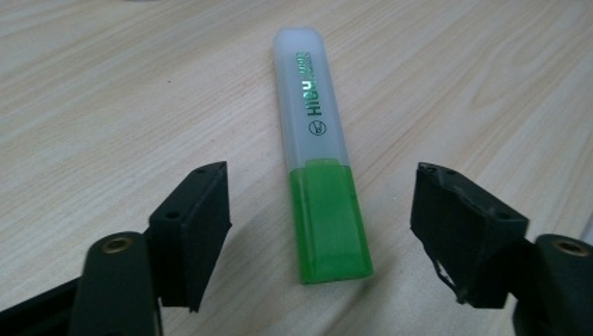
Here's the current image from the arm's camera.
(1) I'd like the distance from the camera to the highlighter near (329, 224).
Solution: Approx. 10.6 cm.
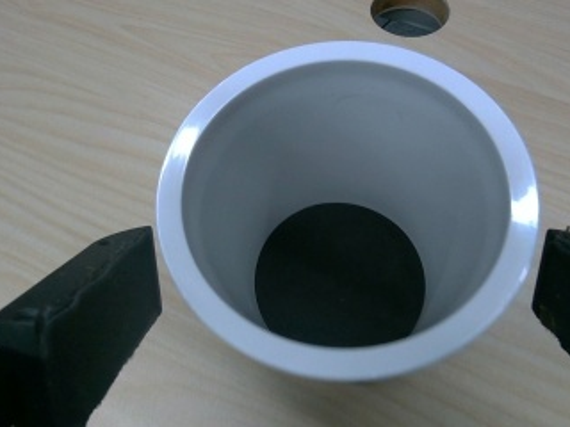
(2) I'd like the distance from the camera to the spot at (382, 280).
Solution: Approx. 17.0 cm.
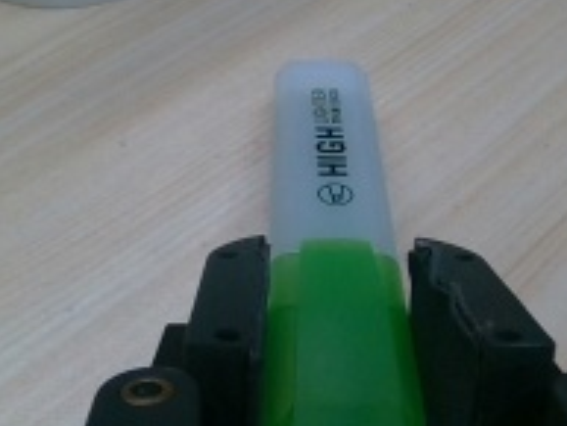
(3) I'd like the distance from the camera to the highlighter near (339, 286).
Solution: Approx. 9.9 cm.
